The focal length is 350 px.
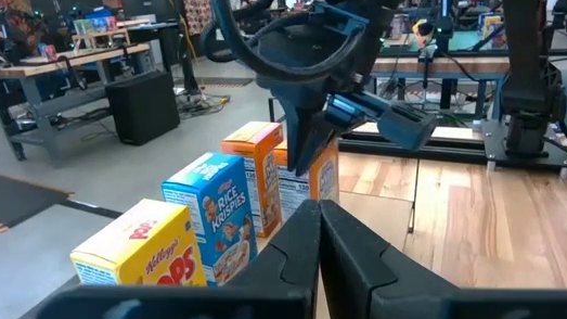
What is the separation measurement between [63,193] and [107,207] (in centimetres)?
51.7

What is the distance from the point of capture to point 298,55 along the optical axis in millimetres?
236

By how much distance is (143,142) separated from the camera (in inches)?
134.87

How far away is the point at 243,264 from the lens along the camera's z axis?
1.197 feet

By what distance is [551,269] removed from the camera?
1.282 feet

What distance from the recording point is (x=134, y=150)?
3.295m

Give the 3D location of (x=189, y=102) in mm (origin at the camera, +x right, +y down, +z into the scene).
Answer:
(-1176, -711, 4399)

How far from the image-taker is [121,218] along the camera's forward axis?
25.5 cm

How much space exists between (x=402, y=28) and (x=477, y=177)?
1.621 meters

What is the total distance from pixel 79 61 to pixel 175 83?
1.808 metres

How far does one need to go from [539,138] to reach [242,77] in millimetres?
5363

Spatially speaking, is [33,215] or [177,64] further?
[177,64]

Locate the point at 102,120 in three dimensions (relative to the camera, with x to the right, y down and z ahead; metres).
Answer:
(-2.040, -0.434, 3.971)

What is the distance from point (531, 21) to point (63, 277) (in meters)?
2.095

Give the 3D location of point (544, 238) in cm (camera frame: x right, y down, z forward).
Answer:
(33.4, 10.1, 44.0)

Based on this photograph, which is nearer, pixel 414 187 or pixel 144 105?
pixel 414 187

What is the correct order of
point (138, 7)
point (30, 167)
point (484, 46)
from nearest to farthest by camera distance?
1. point (484, 46)
2. point (30, 167)
3. point (138, 7)

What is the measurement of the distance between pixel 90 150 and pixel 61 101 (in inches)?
20.04

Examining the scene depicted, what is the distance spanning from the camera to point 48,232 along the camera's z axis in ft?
7.085

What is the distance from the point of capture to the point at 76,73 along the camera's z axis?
10.893 feet

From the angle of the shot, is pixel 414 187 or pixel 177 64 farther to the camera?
pixel 177 64

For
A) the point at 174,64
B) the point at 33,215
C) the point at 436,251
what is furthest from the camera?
the point at 174,64

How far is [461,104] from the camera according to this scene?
2.901 meters
